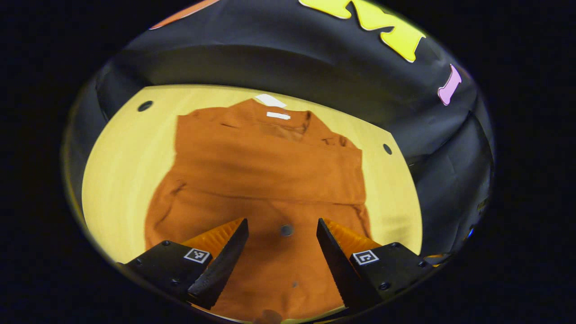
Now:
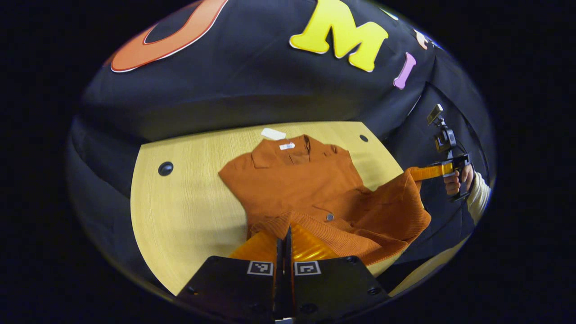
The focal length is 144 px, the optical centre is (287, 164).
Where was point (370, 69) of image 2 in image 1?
[410, 59]
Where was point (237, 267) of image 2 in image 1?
on the gripper
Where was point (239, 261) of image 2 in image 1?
on the gripper
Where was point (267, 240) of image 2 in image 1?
on the gripper
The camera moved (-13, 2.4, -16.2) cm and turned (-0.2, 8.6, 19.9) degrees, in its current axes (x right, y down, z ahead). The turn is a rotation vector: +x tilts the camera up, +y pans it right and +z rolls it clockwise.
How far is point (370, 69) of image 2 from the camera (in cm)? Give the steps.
In image 1: (410, 59)
Lens distortion: too large to triangulate
Estimated depth ≈ 32.7 cm
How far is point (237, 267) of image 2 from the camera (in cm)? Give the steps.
In image 1: it moves with the camera, so can't triangulate
Estimated depth ≈ 5.6 cm
